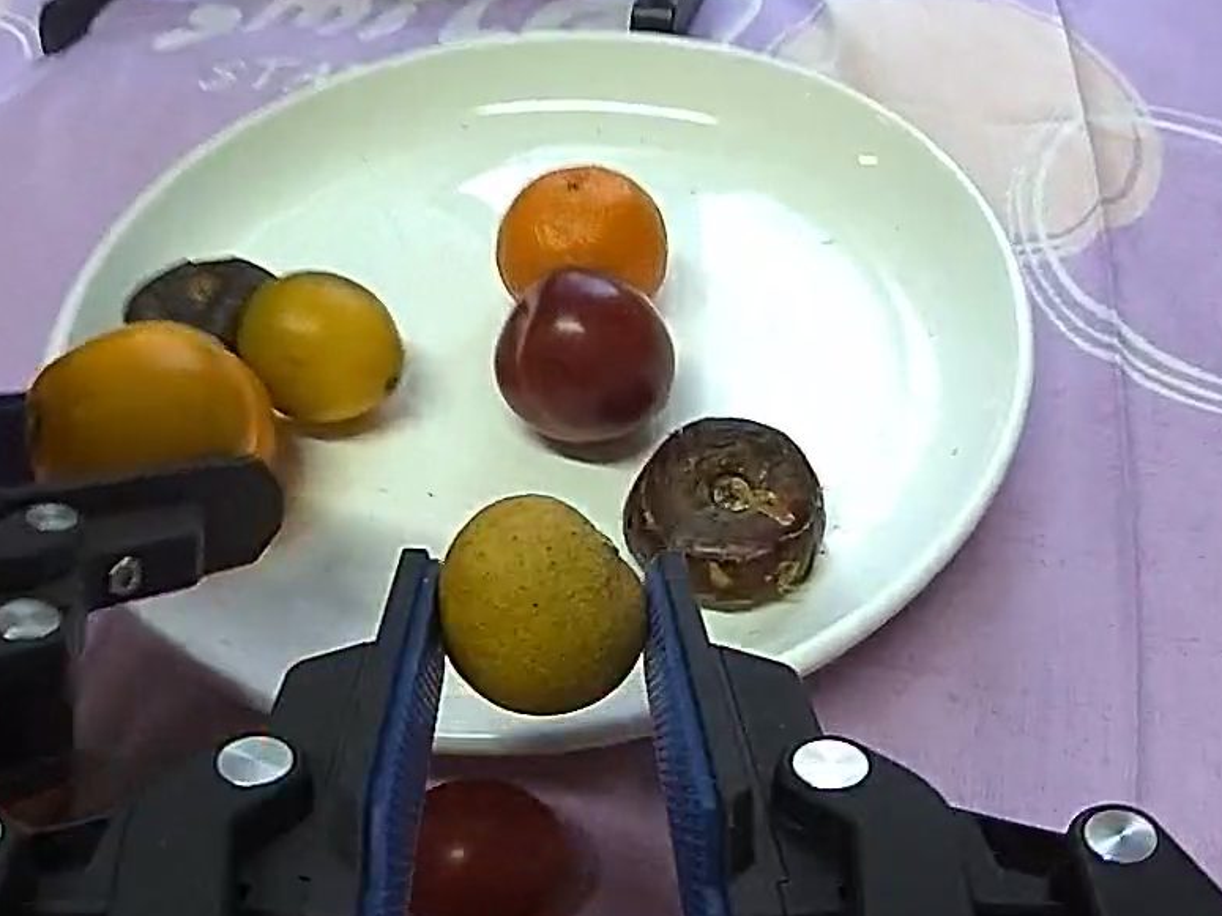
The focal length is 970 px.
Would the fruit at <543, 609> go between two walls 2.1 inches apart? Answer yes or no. yes
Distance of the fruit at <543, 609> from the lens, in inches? about 4.2 inches
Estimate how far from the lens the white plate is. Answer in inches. about 10.4 inches
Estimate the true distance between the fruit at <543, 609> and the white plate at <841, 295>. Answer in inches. about 7.2 inches
